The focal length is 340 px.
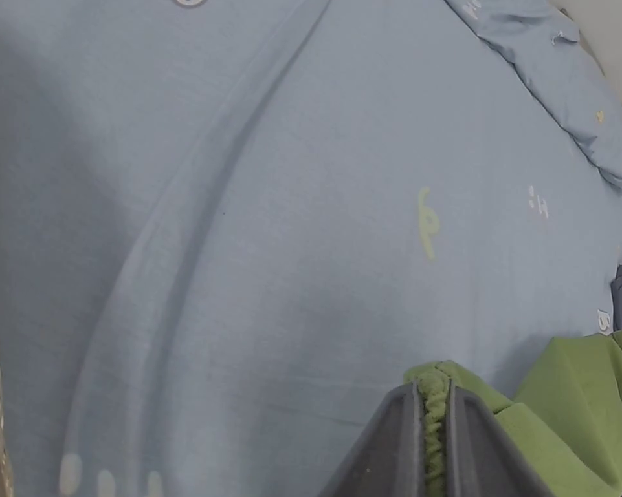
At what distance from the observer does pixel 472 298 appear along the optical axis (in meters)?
0.230

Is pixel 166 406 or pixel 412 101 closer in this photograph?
pixel 166 406

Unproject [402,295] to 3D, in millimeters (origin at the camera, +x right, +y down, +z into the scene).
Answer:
(54, 29, 200)

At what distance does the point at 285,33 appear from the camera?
0.197 metres

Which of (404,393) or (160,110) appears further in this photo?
(160,110)

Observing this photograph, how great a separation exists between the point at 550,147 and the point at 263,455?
1.655 ft

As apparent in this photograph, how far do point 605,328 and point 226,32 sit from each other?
561mm

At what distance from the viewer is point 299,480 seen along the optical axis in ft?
0.480

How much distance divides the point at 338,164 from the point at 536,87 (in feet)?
1.399

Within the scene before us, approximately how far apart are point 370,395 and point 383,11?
0.996 ft

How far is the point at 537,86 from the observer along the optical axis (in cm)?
39.8

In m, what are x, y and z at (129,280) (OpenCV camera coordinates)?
(-0.071, 0.013, 0.132)

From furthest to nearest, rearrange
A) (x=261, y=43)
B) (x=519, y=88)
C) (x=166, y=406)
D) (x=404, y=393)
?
(x=519, y=88) → (x=261, y=43) → (x=166, y=406) → (x=404, y=393)

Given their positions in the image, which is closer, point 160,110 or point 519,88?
point 160,110

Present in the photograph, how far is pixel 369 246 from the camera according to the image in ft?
0.647

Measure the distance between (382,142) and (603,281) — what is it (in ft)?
1.470

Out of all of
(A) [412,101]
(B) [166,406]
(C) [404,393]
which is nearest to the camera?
(C) [404,393]

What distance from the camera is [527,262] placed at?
281 millimetres

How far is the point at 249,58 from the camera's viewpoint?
18.2 cm

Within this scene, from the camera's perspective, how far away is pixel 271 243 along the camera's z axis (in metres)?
0.169

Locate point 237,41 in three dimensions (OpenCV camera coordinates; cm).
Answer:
(-4.9, -11.7, 18.1)

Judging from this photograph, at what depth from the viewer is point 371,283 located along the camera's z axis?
0.629 feet

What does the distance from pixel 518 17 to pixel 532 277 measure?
0.385 m
